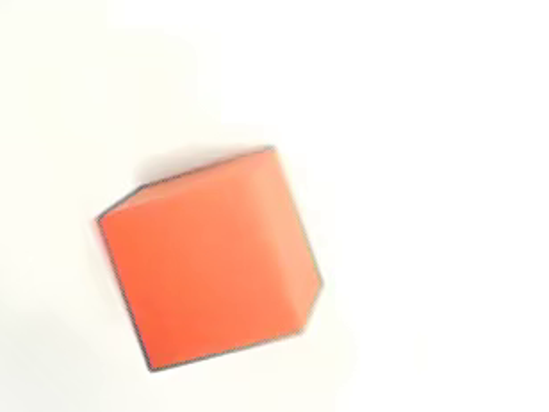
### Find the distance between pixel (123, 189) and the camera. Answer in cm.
Measured from the camera, pixel (123, 189) is 13.6 cm away.

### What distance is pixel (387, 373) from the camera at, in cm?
In this image, the depth of pixel (387, 373) is roughly 13.5 cm.

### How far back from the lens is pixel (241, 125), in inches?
The distance between the lens and pixel (241, 125) is 5.2 in.

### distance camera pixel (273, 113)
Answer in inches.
In camera coordinates, pixel (273, 113) has a depth of 5.2 in.

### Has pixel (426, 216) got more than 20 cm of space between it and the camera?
No

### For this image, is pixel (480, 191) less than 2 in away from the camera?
No

